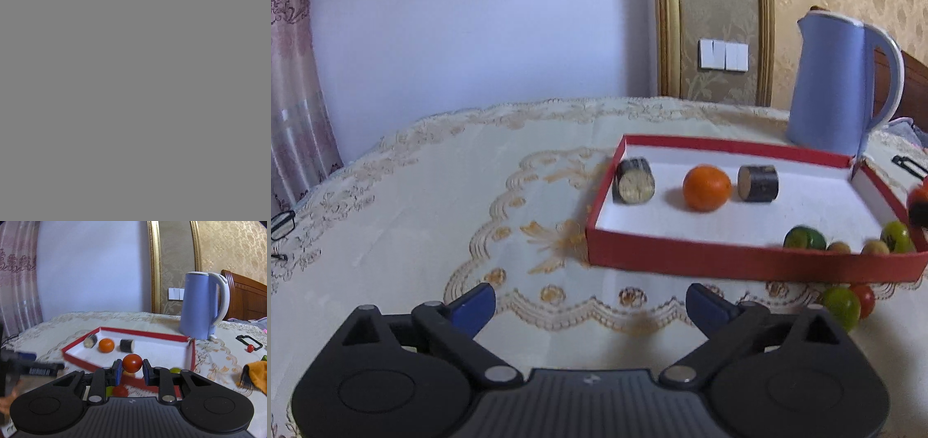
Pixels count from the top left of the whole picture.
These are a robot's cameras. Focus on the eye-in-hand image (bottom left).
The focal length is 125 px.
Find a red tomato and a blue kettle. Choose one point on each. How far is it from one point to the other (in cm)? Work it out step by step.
Red tomato: pixel (132, 363), depth ≈ 13.1 cm
Blue kettle: pixel (198, 307), depth ≈ 36.6 cm
Gap in the image plane ≈ 24.7 cm
Depth gap = 36.6 - 13.1 = 23.5 cm
Distance = √(gap in the image plane² + depth gap²) = √(24.7² + 23.5²) = 34.1 cm
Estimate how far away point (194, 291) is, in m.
0.363
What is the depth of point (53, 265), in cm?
96.4
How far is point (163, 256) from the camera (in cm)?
79.8
